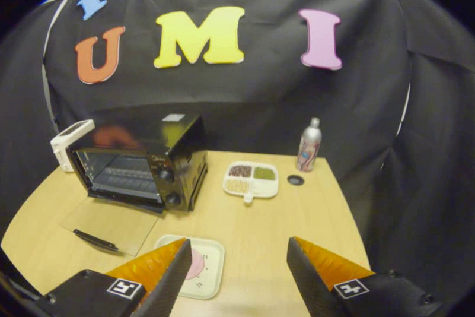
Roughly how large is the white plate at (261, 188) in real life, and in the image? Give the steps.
Actual size ≈ 16.2 cm
Edge pixels: (223, 180), (278, 184)
Size in pixels = √((278 - 223)² + (184 - 180)²) = 55 px
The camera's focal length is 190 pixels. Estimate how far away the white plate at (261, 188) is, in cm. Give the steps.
Distance from the camera = focal length · actual size / size in pixels = 190 · 16.2 / 55 = 56.0 cm
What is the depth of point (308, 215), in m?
0.456
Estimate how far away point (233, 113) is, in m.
0.711
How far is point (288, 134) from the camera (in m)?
0.749
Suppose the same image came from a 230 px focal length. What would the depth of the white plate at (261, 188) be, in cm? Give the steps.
Distance from the camera = focal length · actual size / size in pixels = 230 · 16.2 / 55 = 67.7 cm
